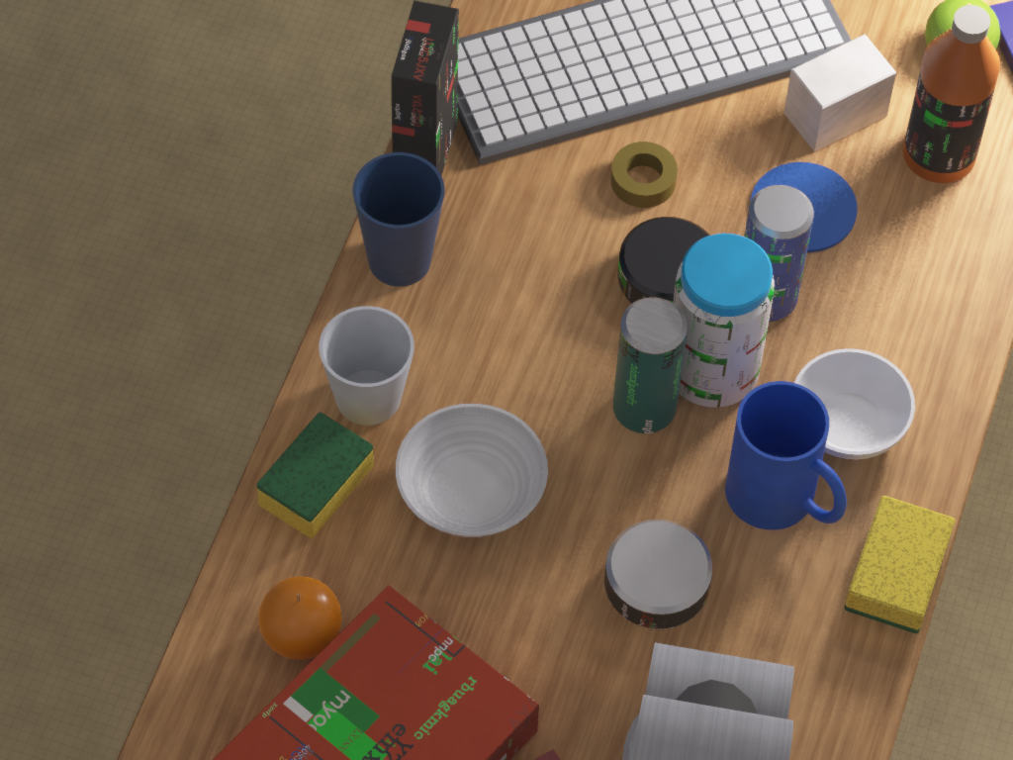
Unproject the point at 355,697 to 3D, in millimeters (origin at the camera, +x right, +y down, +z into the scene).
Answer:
(-116, 243, 2364)

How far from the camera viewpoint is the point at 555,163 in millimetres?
2690

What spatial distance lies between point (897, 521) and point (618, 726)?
0.931 feet

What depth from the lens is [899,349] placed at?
259.8 centimetres

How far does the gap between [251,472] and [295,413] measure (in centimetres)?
6.6

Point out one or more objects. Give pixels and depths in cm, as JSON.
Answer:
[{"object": "sponge", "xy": [899, 564], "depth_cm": 245.5}]

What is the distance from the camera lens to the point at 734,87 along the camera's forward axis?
8.942ft

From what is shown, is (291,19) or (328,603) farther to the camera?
(291,19)

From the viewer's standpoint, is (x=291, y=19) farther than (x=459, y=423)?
Yes

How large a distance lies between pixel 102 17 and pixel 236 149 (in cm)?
27.1

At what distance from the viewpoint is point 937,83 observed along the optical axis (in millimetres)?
2580

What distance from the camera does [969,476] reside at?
2536 mm

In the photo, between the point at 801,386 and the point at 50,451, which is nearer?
the point at 801,386

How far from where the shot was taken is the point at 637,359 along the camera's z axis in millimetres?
2452

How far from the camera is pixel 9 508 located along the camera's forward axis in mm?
3536

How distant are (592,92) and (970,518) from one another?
1.049 m

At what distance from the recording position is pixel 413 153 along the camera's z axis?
262.3 cm

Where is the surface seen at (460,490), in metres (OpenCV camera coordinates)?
(-0.038, 0.090, 2.514)
